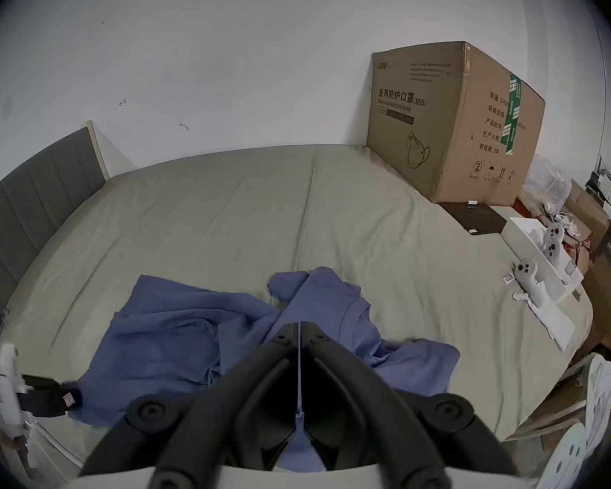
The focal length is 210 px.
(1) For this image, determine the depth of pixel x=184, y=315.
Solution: Its depth is about 10.5 inches.
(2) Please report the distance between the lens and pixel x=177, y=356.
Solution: Around 9.2 inches.
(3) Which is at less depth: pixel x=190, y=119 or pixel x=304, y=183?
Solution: That's pixel x=304, y=183.
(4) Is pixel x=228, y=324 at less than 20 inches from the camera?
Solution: yes
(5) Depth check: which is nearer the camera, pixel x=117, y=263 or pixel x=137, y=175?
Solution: Pixel x=117, y=263 is nearer the lens.
